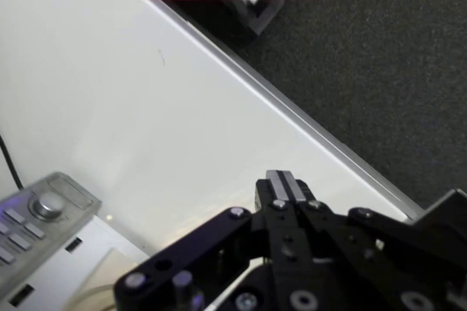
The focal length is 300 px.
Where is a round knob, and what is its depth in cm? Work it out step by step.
Position in the image: (49, 205)
Edge pixels: (42, 216), (56, 193)
Span in the image = sqrt((56 - 42)^2 + (216 - 193)^2) = 27 px
Physical span ≈ 3.4 cm
Depth = focal length * physical span / span in the image = 300 * 3.4 / 27 = 37.8 cm
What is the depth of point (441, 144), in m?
1.284
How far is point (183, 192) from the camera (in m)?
0.443
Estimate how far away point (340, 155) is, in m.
0.407
